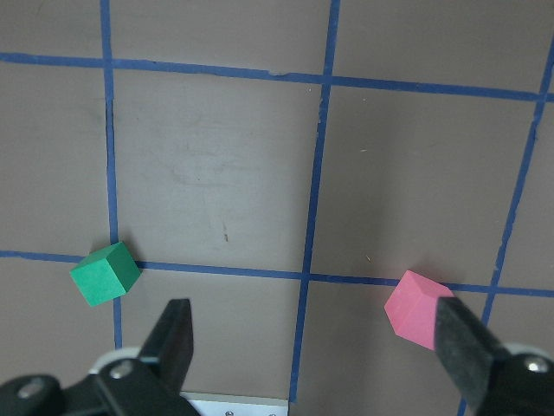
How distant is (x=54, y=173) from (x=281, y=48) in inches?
11.74

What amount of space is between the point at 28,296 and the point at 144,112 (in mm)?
289

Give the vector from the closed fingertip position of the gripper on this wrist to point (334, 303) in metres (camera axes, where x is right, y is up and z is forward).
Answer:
(0.053, -0.086, 0.362)

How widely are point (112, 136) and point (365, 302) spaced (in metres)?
0.367

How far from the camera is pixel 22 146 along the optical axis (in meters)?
0.463

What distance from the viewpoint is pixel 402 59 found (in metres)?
0.434

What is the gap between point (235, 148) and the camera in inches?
18.24

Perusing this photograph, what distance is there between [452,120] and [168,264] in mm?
377

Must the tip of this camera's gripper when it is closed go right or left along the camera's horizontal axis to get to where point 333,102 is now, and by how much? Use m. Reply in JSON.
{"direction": "right", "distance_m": 0.043}

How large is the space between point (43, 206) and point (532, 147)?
0.577m

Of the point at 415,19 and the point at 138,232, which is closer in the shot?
the point at 415,19

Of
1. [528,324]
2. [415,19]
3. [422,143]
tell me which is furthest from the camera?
[528,324]

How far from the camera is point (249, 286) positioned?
51.4cm

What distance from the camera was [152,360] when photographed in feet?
0.357

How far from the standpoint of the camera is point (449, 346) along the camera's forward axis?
5.18 inches

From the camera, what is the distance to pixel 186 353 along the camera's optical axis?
13.7 centimetres

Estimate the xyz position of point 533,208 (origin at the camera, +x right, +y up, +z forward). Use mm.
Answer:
(298, -2, 483)

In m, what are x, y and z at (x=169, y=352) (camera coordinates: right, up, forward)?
(-0.033, -0.042, 0.116)

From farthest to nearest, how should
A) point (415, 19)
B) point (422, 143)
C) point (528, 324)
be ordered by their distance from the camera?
point (528, 324), point (422, 143), point (415, 19)

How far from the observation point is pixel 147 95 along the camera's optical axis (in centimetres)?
44.7

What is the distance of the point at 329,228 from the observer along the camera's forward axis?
49.1 cm

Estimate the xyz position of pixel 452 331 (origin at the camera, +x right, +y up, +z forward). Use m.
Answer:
(0.054, -0.040, 0.129)

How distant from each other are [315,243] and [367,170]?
10.8 centimetres

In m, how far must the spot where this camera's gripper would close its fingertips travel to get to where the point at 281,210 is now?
0.328

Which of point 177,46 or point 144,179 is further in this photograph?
point 144,179

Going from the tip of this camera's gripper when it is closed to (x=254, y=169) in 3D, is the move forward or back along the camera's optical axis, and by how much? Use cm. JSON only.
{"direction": "forward", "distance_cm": 31.1}
